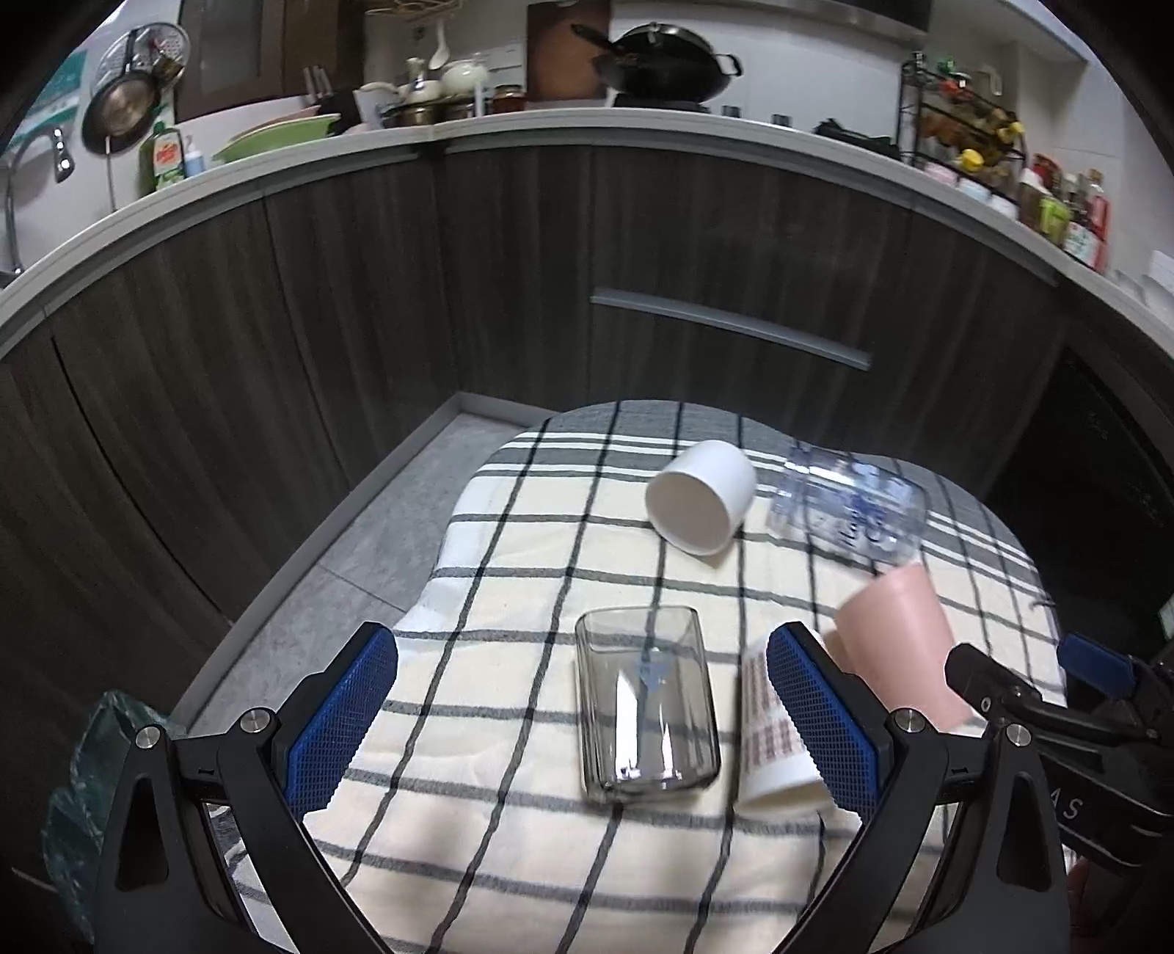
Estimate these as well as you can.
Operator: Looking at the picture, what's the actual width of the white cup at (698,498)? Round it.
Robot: 8 cm or so.
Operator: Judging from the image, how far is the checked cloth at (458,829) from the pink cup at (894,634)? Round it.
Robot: Roughly 27 cm.
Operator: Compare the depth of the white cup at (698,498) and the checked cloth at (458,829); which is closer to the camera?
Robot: The nearer one is the checked cloth.
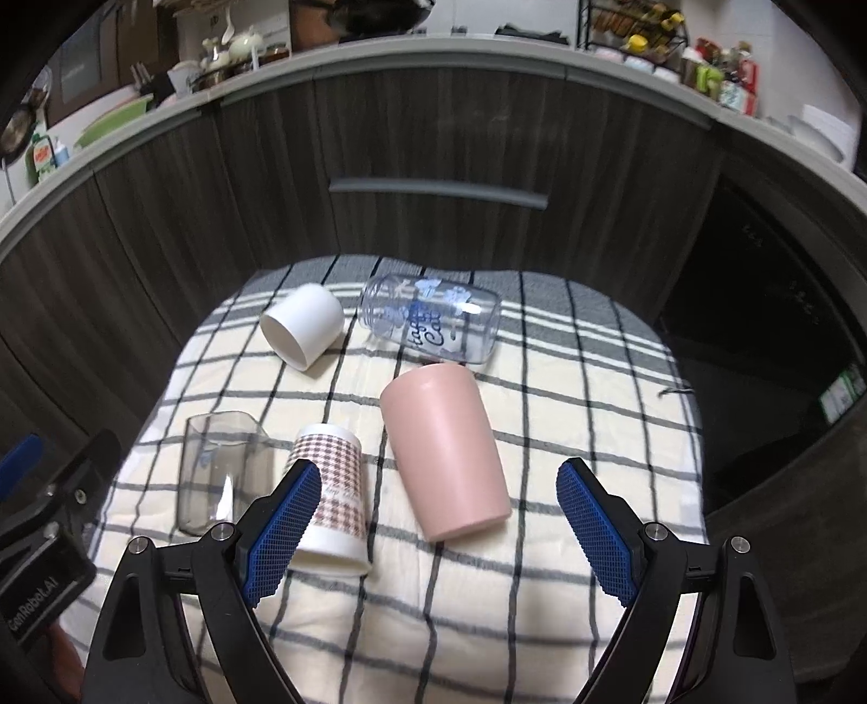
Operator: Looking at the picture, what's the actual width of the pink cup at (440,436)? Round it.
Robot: 7 cm or so.
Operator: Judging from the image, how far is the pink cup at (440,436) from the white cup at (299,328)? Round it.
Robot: Roughly 16 cm.
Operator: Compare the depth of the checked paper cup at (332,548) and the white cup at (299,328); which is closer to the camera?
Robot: The nearer one is the checked paper cup.
